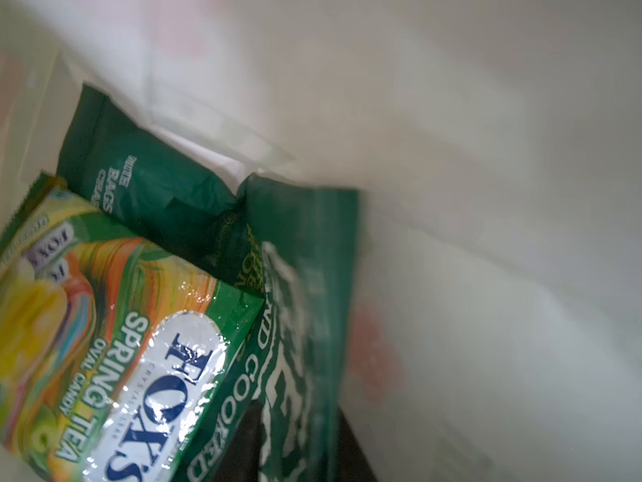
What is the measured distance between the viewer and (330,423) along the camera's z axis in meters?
0.073

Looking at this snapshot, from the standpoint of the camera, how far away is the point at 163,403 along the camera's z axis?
0.351 ft

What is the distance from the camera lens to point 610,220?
11.7 cm

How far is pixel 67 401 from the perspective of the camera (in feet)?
0.344

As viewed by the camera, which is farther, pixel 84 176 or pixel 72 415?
pixel 84 176

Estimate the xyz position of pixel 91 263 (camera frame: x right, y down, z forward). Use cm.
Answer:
(-10.4, 0.9, 11.0)

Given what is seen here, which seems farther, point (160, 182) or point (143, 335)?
point (160, 182)

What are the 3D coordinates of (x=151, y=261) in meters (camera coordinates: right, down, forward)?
(-0.076, 0.009, 0.113)

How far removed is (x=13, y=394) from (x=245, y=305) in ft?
0.395

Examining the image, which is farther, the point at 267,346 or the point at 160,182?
the point at 160,182

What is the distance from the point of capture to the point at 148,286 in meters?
0.110

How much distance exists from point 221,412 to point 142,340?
0.045m

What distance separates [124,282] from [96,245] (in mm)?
22

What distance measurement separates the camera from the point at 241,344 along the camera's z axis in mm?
112

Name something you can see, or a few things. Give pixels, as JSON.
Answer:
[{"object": "dark green crisp packet", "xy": [293, 270]}]

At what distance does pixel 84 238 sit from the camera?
113 millimetres

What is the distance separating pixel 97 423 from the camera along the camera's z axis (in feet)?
0.343

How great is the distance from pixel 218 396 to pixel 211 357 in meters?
0.017
